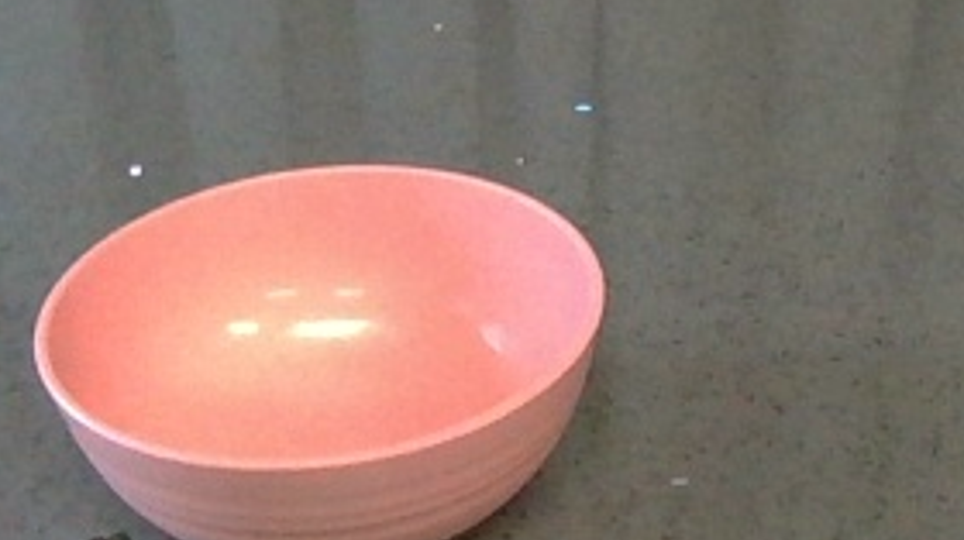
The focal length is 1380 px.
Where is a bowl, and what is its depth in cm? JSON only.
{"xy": [321, 366], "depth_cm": 38.9}
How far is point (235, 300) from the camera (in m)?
0.386
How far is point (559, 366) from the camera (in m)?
0.300
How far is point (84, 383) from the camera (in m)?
0.326
